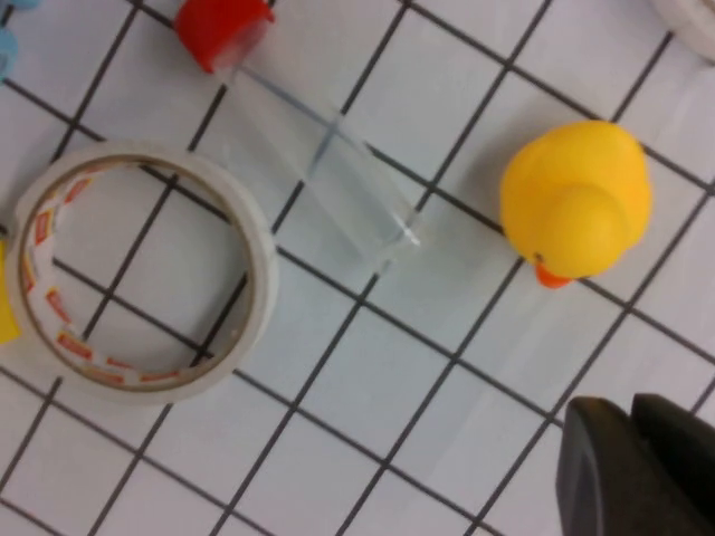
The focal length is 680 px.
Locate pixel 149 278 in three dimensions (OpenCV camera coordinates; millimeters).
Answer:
(-79, 2, 255)

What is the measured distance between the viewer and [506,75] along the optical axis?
238 mm

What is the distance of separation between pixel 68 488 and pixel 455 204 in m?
0.19

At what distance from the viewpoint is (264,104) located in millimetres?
245

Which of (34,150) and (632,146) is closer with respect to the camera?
(632,146)

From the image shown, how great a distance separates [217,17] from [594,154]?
0.13 metres

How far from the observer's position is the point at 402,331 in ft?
0.82

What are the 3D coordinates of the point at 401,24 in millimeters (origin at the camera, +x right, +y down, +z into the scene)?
(14, -88, 239)

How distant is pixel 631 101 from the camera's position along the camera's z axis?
0.24 metres

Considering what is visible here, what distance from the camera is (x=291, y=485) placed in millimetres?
262

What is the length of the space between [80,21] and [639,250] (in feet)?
0.71

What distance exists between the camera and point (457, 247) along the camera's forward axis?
245mm

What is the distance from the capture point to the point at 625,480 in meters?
0.08

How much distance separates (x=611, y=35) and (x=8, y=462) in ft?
0.92

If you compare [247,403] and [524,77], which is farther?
[247,403]

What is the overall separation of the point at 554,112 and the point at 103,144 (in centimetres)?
15.9

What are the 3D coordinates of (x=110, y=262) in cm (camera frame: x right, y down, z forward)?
(-9.4, -0.4, 25.6)

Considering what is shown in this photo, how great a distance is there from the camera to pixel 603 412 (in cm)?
10.4

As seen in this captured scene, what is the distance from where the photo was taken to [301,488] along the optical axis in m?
0.26

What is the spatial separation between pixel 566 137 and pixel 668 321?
7.8cm
